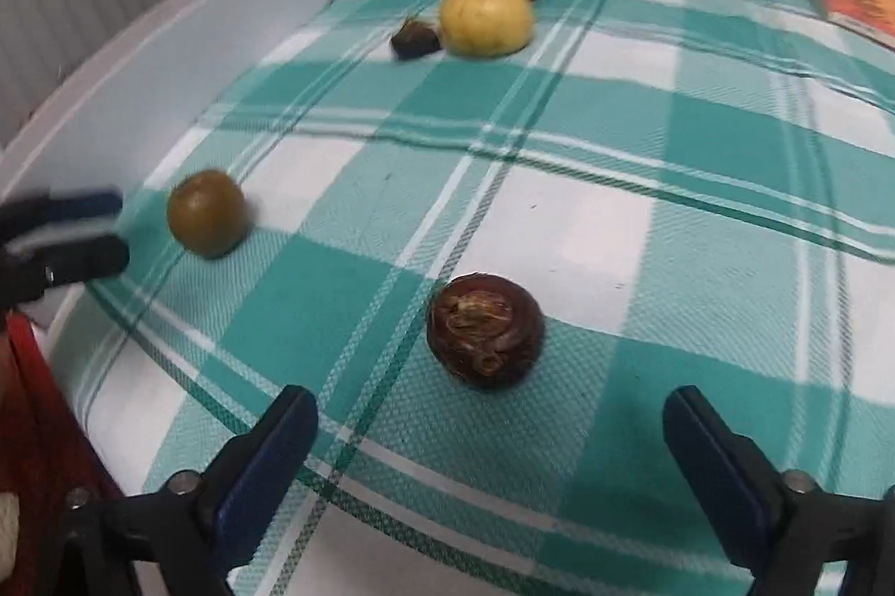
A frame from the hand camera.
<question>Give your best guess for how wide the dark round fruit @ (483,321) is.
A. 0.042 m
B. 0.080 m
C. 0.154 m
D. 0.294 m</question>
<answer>A.</answer>
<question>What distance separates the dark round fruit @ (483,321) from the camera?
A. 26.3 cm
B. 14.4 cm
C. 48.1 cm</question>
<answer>B.</answer>
